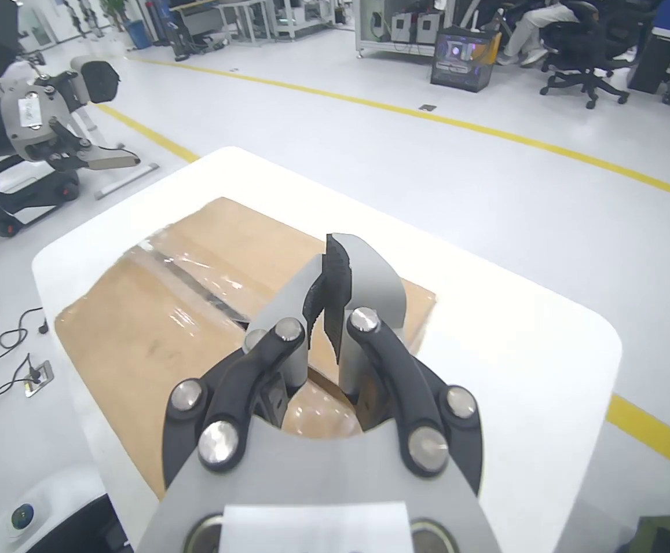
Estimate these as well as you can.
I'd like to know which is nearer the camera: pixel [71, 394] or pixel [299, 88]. Pixel [71, 394]
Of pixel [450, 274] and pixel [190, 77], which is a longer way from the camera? Pixel [190, 77]
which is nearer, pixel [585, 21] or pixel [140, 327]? Pixel [140, 327]
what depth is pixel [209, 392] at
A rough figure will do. 74 millimetres
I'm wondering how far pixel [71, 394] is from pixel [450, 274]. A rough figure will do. 607 millimetres
